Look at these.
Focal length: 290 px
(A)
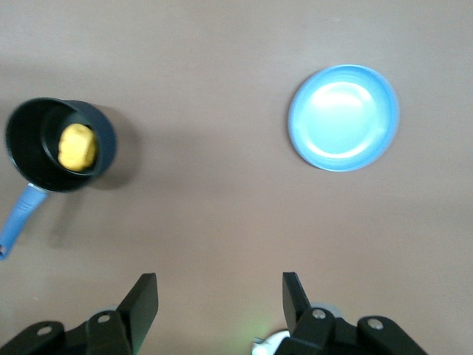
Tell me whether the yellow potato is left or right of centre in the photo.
left
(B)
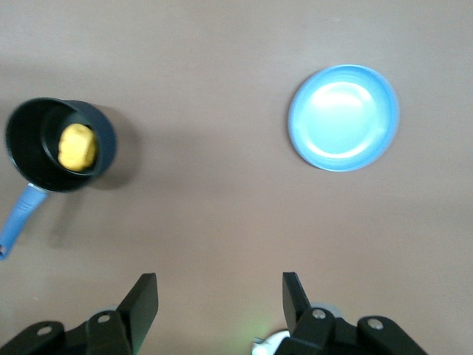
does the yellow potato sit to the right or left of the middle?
left
